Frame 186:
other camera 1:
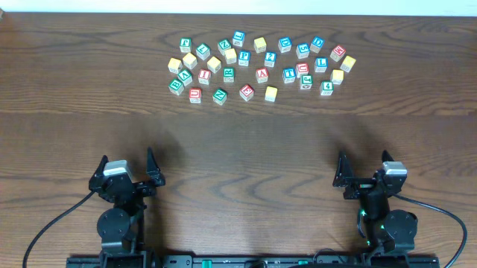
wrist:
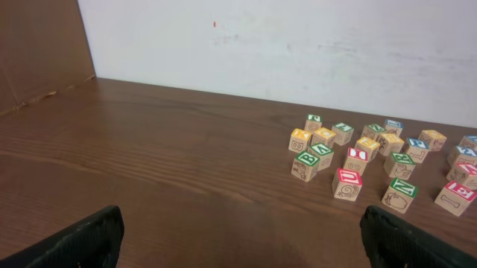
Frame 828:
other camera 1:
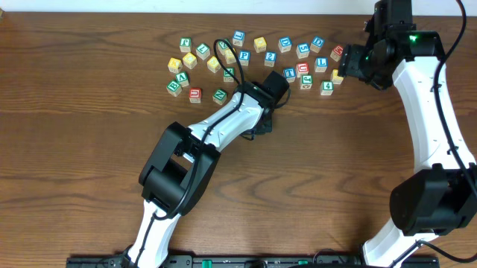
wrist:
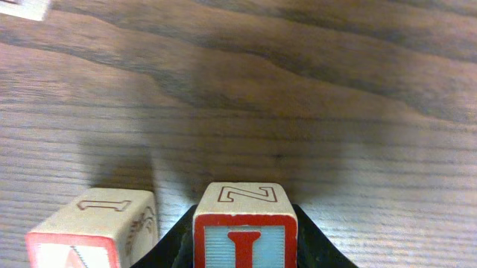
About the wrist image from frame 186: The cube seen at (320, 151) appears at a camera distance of 382 mm.
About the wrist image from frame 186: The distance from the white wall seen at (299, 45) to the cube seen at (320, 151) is 282 mm.
